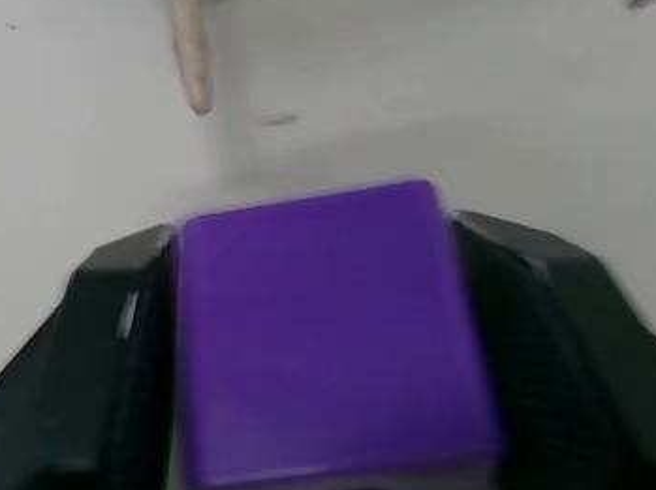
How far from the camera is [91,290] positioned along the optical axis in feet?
0.242

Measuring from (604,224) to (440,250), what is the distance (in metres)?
0.034

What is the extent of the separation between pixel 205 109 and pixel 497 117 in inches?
1.70

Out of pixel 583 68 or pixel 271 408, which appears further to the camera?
pixel 583 68

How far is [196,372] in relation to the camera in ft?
0.246

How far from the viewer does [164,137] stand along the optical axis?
0.113 metres

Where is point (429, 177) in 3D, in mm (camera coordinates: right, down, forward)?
(14, -10, 107)

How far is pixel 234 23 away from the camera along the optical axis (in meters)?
0.121

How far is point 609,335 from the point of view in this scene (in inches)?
2.71

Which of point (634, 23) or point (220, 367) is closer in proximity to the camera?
point (220, 367)

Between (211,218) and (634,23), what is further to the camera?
(634,23)

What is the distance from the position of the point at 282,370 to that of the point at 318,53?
0.203 ft

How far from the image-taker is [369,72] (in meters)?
0.116

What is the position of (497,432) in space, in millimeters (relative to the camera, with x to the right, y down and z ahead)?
(16, 18, 73)

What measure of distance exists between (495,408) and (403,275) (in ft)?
0.052

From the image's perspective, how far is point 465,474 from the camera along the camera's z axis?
0.252 ft

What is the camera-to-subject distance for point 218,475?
7.1 cm

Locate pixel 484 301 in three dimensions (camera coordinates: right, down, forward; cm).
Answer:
(1.7, 0.6, 8.6)

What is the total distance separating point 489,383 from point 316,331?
18mm

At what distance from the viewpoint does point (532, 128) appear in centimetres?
11.0
